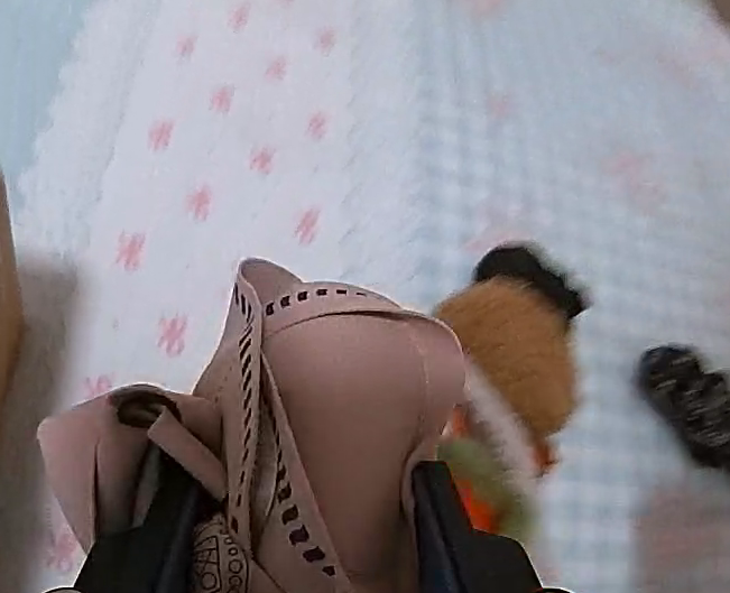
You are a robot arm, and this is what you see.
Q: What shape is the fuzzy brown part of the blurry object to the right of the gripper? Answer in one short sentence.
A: It is rounded, like a ball or an oval.
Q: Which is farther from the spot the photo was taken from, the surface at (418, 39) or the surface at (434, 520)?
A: The surface at (418, 39)
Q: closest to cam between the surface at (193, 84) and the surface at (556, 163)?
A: The surface at (193, 84)
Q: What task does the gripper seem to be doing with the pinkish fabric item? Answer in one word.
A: Grasping
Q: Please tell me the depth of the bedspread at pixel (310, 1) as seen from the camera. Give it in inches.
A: 13.4 inches
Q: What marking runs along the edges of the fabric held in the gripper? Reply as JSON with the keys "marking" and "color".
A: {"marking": "dashes", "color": "black"}
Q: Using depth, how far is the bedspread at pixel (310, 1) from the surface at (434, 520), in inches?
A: 12.1 inches
